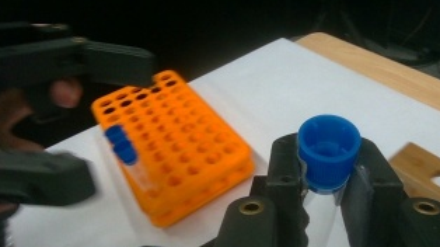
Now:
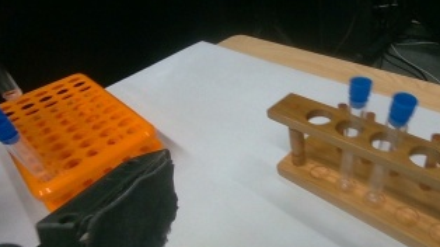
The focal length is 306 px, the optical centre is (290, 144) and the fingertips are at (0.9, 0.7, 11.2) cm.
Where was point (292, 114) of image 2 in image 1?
[415, 172]
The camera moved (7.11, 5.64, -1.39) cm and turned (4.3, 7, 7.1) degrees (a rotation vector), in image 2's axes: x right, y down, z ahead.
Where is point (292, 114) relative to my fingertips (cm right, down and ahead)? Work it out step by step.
Same point in image 1: (415, 172)
Lens distortion: small
With the camera's turn undone = (415, 172) rotated by (-4.3, -7, -7.1) degrees = (378, 181)
Shift in x = 378 − 292 = 86 px
Pixels from centre = 378 − 290 = 88 px
Depth = (focal length × move right − pixels from centre × move ahead) ÷ shift = (306 × 7.11 − 88 × (-1.39)) ÷ 86 = (2175.66 − (-122.32)) ÷ 86 = 2297.98 ÷ 86 = 26.7 cm
Right of the camera = (x − centre x) × depth ÷ focal length = (292 − 290) × 26.7 ÷ 306 = 0.2 cm
Down from the camera = (y − centre y) × depth ÷ focal length = (114 − 144) × 26.7 ÷ 306 = -2.6 cm
Offset = (right, down, depth) − fingertips = (0.2, -2.6, 26.7) − (0.9, 0.7, 11.2) = (-0.7, -3.3, 15.5) cm
Between the fingers? no
